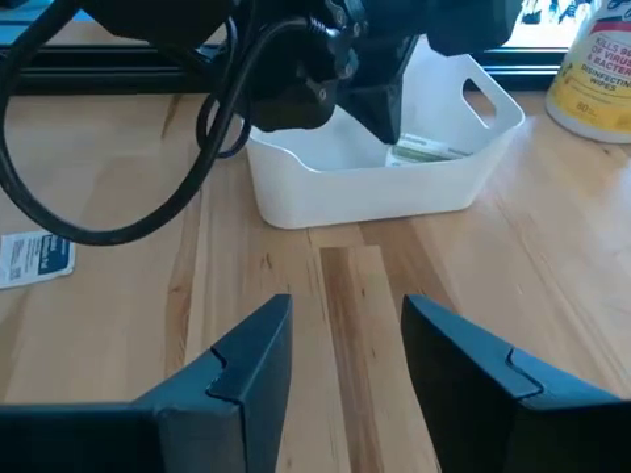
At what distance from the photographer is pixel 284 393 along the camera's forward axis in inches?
3.57

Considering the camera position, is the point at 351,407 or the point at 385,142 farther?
the point at 385,142

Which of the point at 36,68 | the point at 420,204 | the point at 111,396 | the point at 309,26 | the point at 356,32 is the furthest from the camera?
the point at 36,68

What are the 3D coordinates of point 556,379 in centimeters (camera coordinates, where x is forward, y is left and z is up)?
(6.3, -3.6, -2.1)

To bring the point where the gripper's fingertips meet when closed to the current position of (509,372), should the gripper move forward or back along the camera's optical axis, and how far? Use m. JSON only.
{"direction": "back", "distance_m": 0.044}

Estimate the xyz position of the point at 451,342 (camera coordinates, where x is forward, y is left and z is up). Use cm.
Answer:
(7.6, -2.4, -1.9)

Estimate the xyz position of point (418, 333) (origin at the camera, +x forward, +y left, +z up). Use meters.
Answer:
(0.091, -0.022, -0.021)

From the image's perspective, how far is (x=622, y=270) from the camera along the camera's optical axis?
0.312 m

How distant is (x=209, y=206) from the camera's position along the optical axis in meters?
0.335

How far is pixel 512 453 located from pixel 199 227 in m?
0.287

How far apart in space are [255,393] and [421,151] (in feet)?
1.113

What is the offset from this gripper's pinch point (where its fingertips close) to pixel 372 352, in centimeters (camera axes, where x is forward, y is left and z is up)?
(14.9, -2.4, -5.1)

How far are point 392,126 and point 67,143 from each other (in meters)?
0.292

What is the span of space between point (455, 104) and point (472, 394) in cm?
34.0

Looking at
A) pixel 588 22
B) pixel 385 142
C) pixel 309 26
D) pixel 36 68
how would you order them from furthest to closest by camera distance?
pixel 36 68, pixel 588 22, pixel 385 142, pixel 309 26

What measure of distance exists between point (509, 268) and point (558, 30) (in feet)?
1.497

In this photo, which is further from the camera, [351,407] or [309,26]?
[351,407]

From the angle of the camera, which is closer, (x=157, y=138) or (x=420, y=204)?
(x=420, y=204)

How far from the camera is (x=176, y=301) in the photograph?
0.274 meters

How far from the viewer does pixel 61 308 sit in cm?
26.7

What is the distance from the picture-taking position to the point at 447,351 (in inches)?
3.04

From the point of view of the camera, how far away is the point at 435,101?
385 millimetres

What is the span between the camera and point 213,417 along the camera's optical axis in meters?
0.048

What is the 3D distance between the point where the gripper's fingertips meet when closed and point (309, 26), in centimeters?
12.7

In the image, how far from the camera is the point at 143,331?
10.18 inches

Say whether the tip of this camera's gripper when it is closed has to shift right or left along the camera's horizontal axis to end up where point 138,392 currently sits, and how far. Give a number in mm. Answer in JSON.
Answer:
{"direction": "left", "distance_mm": 108}

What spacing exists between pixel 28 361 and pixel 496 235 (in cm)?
32.5
